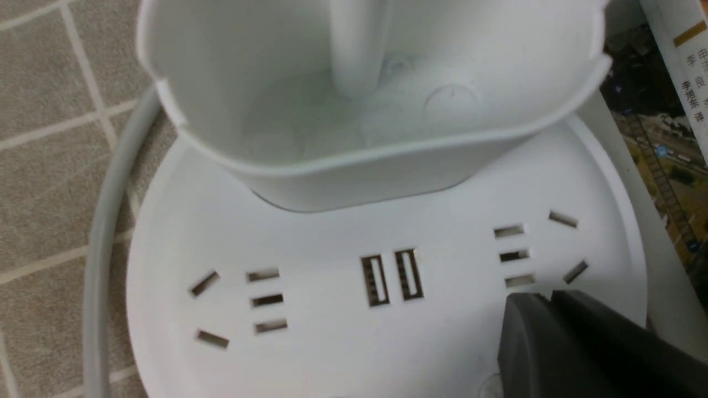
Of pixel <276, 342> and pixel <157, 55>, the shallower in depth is pixel <157, 55>.
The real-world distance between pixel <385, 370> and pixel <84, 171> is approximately 0.107 m.
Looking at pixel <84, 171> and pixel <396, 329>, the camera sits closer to pixel <396, 329>.
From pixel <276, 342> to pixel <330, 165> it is 0.065 m.
